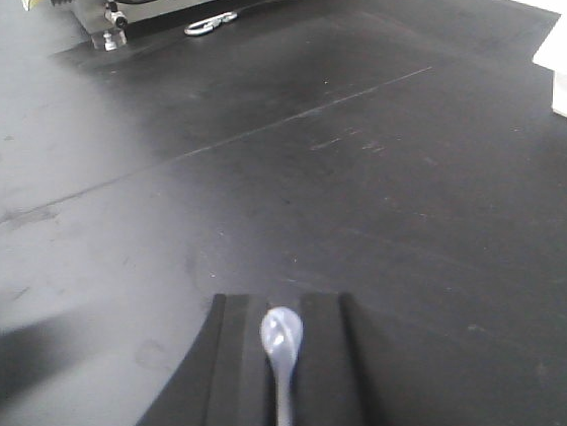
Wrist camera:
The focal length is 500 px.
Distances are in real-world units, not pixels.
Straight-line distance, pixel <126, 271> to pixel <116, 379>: 3.7 inches.
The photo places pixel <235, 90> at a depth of 24.2 inches.
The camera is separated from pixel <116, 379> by 11.8 inches.
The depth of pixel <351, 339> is 3.7 inches.
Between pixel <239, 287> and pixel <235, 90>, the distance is 13.0 inches.
